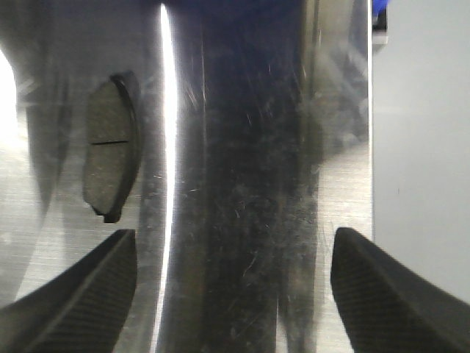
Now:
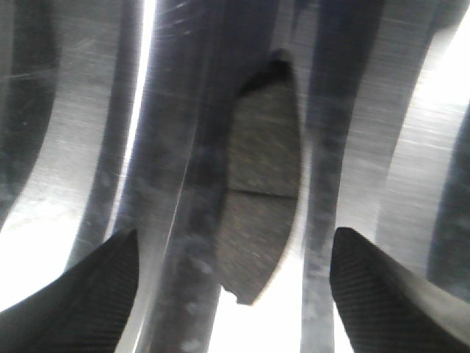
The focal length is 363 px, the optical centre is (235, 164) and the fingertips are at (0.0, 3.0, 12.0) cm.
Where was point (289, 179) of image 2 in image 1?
[121, 130]
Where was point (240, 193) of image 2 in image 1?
[94, 144]
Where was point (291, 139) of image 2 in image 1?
[120, 108]
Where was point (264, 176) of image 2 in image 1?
[106, 131]
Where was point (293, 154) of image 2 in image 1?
[121, 116]
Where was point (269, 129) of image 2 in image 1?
[107, 105]
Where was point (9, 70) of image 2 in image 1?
out of view
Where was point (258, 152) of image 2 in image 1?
[102, 118]
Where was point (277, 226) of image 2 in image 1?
[116, 159]
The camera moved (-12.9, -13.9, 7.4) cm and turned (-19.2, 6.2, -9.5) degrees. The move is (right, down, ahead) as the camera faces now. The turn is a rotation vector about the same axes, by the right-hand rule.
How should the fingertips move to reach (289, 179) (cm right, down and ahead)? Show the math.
Match in image 1: (121, 130)
Lens distortion: small
Without the rotation = (121, 130) rotated by (19.2, -6.2, 9.5) degrees = (80, -32)
Shift in y = -32 − 179 = -211 px
Pixels from centre = -32 − 164 = -196 px
Depth = (focal length × move down − pixels from centre × move ahead) / shift = (363 × (-13.9) − (-196) × 7.4) / (-211) = (-5045.7 − (-1450.4)) / (-211) = -3595.3 / (-211) = 17.0 cm
Right of the camera = (x − centre x) × depth / focal length = (289 − 235) × 17.0 / 363 = 2.5 cm
Down from the camera = (y − centre y) × depth / focal length = (179 − 164) × 17.0 / 363 = 0.7 cm
Offset = (right, down, depth) − fingertips = (2.5, 0.7, 17.0) − (0.0, 3.0, 12.0) = (2.5, -2.3, 5.0) cm
Between the fingers? no
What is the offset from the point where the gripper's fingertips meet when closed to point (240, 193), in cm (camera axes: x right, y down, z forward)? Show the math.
Match in image 1: (94, 144)
Lens distortion: small
Without the rotation = (94, 144) rotated by (19.2, -6.2, 9.5) degrees = (48, -21)
Shift in y = -21 − 193 = -214 px
Pixels from centre = -21 − 164 = -185 px
Depth = (focal length × move down − pixels from centre × move ahead) / shift = (363 × (-13.9) − (-185) × 7.4) / (-214) = (-5045.7 − (-1369)) / (-214) = -3676.7 / (-214) = 17.2 cm
Right of the camera = (x − centre x) × depth / focal length = (240 − 235) × 17.2 / 363 = 0.2 cm
Down from the camera = (y − centre y) × depth / focal length = (193 − 164) × 17.2 / 363 = 1.4 cm
Offset = (right, down, depth) − fingertips = (0.2, 1.4, 17.2) − (0.0, 3.0, 12.0) = (0.2, -1.6, 5.2) cm
Between the fingers? no
